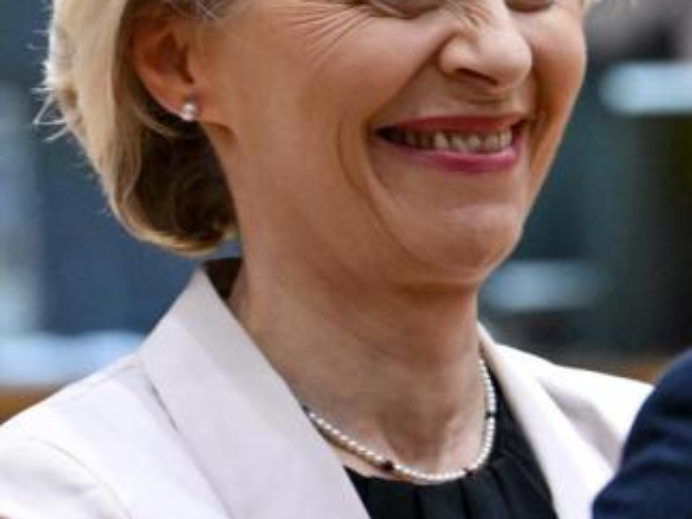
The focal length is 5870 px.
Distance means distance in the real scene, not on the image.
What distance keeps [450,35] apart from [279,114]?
0.13m

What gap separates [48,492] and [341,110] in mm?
449

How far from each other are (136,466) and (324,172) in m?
0.34

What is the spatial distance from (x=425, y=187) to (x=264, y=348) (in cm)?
16

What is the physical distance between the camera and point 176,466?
150 inches

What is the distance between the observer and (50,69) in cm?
438

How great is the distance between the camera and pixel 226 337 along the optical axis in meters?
3.98

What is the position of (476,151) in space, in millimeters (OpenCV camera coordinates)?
(91, -76, 4101)

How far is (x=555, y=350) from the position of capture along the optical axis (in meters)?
9.94

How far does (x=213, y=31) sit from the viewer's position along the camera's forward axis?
13.4ft

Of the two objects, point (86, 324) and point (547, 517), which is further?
point (86, 324)

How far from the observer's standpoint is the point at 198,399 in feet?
12.8

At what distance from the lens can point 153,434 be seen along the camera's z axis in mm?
3850

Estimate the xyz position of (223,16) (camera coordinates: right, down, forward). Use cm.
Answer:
(-8, -17, 408)

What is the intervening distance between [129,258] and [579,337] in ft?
2.54

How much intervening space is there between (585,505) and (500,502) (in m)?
0.06

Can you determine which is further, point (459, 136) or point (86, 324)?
point (86, 324)

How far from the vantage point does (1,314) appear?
33.3 feet

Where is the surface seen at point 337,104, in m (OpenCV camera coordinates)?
(-0.01, -0.11, 4.01)

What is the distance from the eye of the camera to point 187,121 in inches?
168
